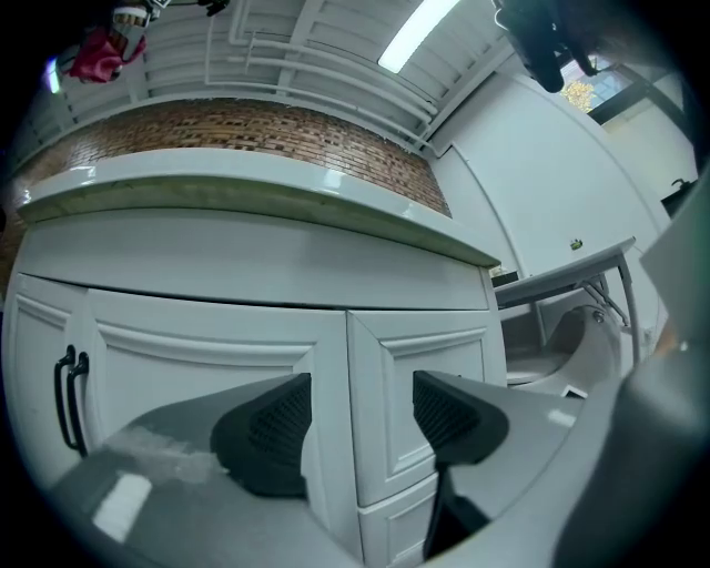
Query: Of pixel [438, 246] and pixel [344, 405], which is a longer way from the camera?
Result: Pixel [438, 246].
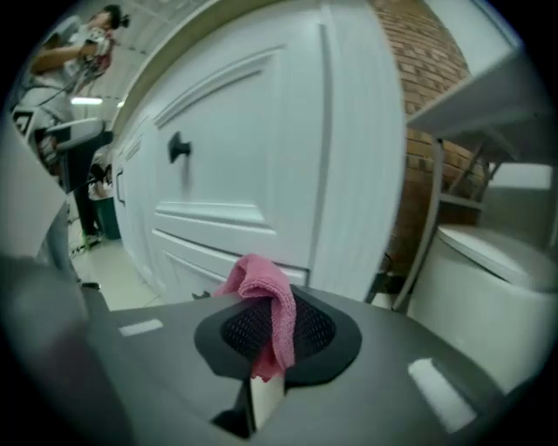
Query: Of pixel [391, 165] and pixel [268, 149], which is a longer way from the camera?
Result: Pixel [268, 149].
